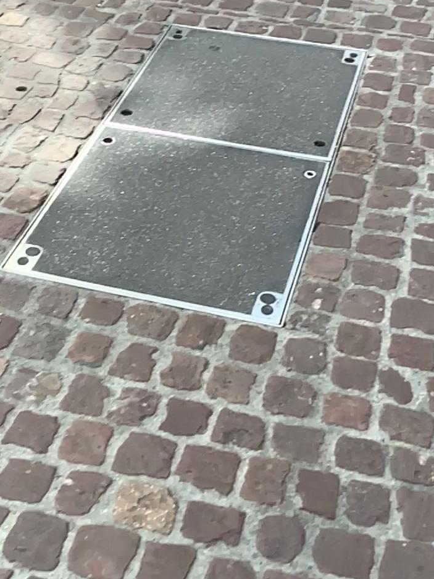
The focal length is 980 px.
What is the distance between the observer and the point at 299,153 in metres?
2.61

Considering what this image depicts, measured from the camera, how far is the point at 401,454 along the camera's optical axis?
72.9 inches

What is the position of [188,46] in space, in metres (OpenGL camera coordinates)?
(-0.09, 0.77, -3.07)

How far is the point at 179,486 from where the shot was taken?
1793 millimetres

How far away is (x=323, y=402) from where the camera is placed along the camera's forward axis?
1947 millimetres

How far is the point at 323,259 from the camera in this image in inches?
89.8

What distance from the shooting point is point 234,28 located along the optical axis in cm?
317

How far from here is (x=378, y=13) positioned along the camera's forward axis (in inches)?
128

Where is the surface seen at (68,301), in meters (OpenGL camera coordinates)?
(-0.33, -0.02, -2.16)

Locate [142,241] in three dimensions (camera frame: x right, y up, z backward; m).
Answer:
(-0.18, 0.11, -2.32)

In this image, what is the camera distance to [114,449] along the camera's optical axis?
1.86 m

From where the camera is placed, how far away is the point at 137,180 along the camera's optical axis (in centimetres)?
251
